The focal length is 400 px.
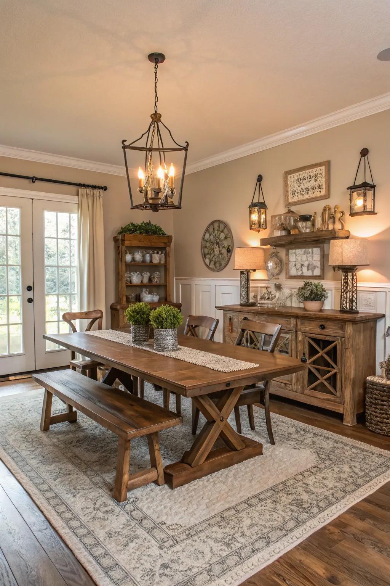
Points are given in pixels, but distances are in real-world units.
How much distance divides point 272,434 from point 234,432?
459mm

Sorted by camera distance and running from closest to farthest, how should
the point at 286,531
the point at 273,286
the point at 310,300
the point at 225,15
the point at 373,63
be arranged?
1. the point at 286,531
2. the point at 225,15
3. the point at 373,63
4. the point at 310,300
5. the point at 273,286

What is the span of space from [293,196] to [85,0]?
106 inches

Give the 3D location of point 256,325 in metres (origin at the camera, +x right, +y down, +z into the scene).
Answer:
(0.49, 0.26, 3.18)

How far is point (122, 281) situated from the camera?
5469 mm

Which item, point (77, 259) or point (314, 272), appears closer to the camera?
point (314, 272)

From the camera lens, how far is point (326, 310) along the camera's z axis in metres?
3.74

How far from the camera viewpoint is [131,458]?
8.89 feet

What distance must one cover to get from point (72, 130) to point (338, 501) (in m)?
4.09

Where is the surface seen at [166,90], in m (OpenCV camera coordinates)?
(-0.24, -1.67, 3.31)

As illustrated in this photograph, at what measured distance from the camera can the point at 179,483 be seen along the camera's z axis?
2.33 m

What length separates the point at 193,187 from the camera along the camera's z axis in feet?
18.9

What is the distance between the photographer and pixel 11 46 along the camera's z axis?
2.65 metres

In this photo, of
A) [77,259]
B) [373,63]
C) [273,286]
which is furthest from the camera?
[77,259]

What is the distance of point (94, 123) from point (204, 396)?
10.1 ft

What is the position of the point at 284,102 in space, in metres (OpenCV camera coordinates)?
(0.79, -1.68, 3.54)

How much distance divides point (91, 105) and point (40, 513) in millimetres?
3223

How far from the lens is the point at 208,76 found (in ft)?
10.0

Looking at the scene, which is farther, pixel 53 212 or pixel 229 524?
pixel 53 212

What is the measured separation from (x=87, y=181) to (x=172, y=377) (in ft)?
13.5

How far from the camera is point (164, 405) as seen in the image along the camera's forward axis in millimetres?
3467

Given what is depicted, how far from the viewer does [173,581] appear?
5.25 ft

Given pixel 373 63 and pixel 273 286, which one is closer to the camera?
pixel 373 63
